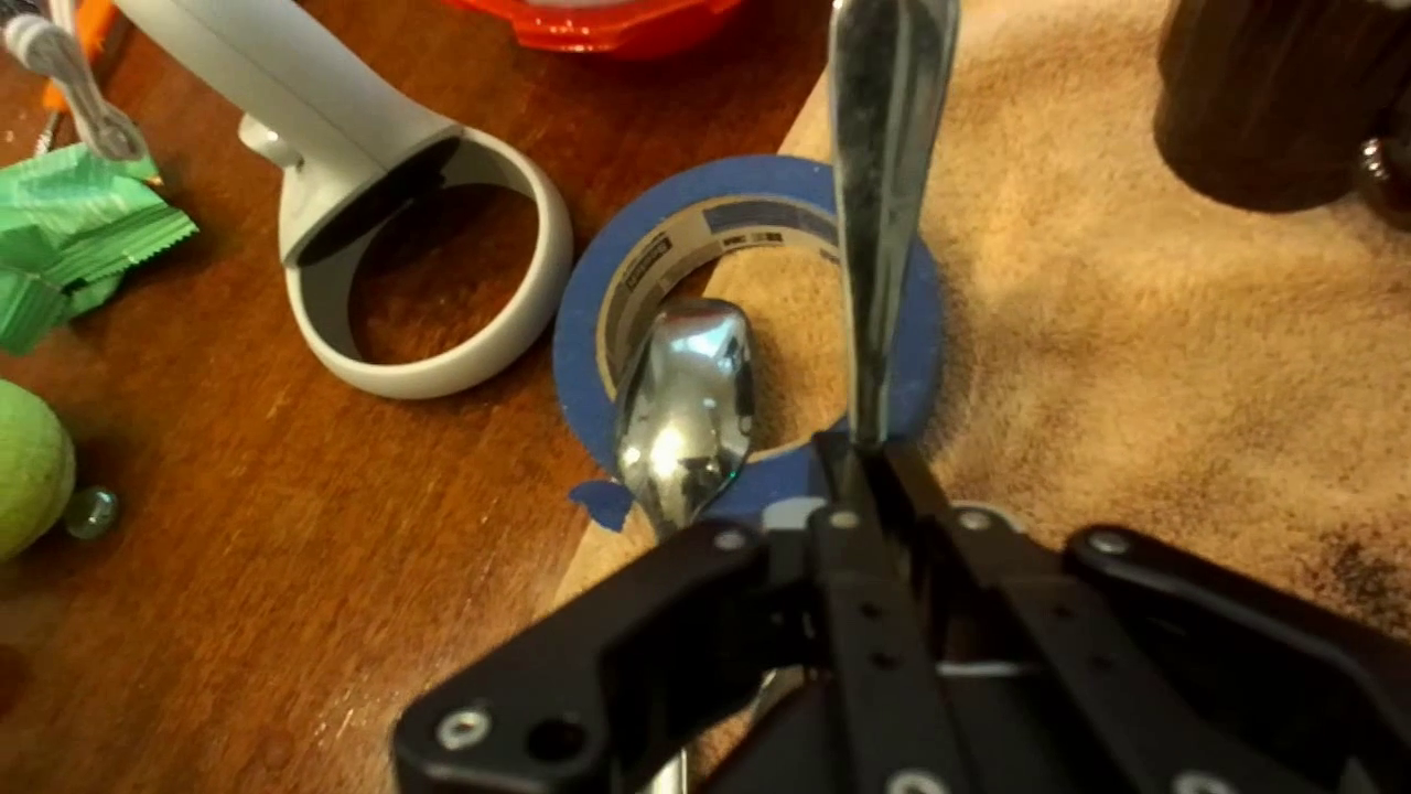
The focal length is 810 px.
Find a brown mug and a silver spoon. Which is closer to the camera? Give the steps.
Brown mug: at (1285, 70), depth ≈ 18.1 cm
Silver spoon: at (688, 384), depth ≈ 21.9 cm
Compare the depths: 18.1 < 21.9
Answer: brown mug
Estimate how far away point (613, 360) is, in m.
0.233
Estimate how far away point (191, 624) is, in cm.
25.4
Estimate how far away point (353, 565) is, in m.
0.250
